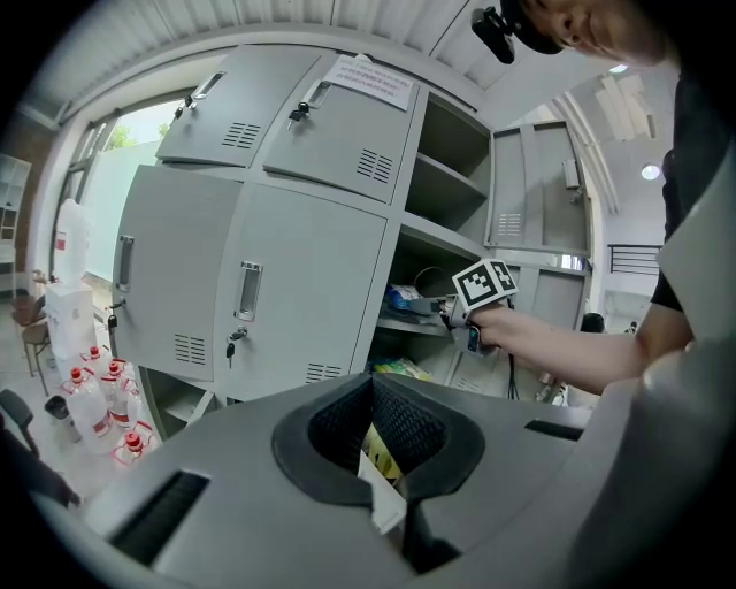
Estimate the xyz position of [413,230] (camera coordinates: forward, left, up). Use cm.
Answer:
(35.8, -9.6, 13.2)

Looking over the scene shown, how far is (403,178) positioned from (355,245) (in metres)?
0.183

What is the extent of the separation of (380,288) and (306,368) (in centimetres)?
22.5

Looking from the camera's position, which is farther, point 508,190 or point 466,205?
point 466,205

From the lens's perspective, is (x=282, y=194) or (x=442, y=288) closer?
(x=282, y=194)

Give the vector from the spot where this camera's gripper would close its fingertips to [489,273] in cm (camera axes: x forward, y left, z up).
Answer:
(12.5, -17.6, 8.2)

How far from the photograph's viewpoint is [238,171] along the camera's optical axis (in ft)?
0.823

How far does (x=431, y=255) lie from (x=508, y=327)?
16.94 inches

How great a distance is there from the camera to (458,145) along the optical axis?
480mm

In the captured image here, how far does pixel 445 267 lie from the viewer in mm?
614

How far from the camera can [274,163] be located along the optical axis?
10.15 inches

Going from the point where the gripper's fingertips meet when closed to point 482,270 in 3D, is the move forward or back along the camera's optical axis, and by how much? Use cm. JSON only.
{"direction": "forward", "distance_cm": 13.2}

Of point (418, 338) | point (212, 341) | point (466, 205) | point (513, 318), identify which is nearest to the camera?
point (513, 318)

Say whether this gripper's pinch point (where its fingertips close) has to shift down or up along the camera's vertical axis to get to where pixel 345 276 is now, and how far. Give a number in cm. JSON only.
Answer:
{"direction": "up", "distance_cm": 8.2}

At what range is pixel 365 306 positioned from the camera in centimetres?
34.4

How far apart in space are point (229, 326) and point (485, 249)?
24.50 inches

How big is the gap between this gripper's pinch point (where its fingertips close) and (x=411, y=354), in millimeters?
656

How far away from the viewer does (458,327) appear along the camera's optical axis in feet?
0.923

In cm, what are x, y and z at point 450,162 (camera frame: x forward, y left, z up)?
(58.3, -33.6, 53.4)

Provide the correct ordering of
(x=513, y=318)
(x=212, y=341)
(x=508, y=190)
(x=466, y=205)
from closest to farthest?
1. (x=513, y=318)
2. (x=212, y=341)
3. (x=508, y=190)
4. (x=466, y=205)

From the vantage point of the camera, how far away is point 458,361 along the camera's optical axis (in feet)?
1.383

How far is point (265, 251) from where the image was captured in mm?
285

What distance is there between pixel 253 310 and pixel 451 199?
2.224 ft

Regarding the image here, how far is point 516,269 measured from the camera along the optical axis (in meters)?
0.339

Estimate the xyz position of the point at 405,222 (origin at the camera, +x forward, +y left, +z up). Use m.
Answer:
(0.343, -0.075, 0.144)

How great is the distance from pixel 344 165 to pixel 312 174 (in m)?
0.066

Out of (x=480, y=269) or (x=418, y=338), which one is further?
(x=418, y=338)
